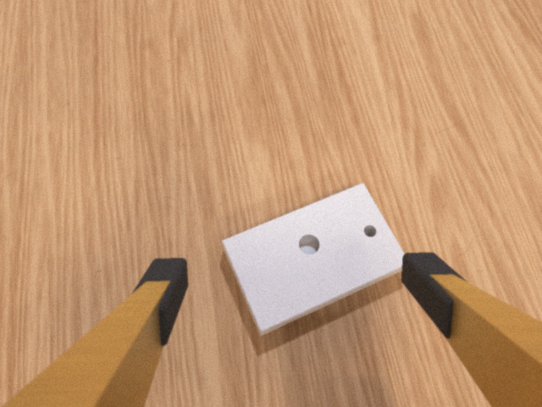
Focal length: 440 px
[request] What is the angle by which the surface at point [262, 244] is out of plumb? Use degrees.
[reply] 90
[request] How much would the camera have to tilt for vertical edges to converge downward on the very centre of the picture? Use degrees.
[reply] 23
